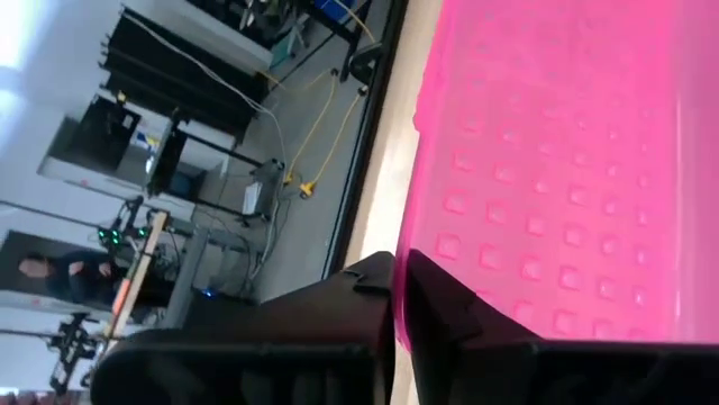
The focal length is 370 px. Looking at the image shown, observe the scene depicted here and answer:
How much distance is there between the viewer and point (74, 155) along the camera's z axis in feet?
10.041

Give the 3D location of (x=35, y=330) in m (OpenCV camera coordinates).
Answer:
(-2.910, 1.100, 3.202)

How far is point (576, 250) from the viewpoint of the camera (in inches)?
5.64

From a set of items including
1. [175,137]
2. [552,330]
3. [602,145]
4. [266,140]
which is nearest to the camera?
[552,330]

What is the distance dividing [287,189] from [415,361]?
3.289m

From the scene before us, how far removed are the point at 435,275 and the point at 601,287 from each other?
9.4 cm

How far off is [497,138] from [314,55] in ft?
13.950

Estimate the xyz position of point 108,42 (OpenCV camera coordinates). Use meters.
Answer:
(-2.637, -1.701, 3.731)

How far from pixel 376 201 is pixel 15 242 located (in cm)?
426.2

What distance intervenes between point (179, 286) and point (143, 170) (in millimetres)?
1340

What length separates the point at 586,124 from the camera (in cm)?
16.1

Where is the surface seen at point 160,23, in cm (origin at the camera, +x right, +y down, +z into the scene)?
(-233.1, -210.8, 414.3)

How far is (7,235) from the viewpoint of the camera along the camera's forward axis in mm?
3251

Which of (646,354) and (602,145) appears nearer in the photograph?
(646,354)

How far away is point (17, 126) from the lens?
3.375m

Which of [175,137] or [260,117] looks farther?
[260,117]

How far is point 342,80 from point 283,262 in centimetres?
161.4

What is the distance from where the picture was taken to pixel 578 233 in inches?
5.73

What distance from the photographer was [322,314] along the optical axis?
0.199 ft

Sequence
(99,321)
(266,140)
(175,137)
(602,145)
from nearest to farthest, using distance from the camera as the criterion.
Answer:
(602,145), (99,321), (175,137), (266,140)

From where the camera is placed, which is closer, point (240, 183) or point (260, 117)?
point (240, 183)

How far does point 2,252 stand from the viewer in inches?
125.80

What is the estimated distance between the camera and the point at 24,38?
10.968 feet
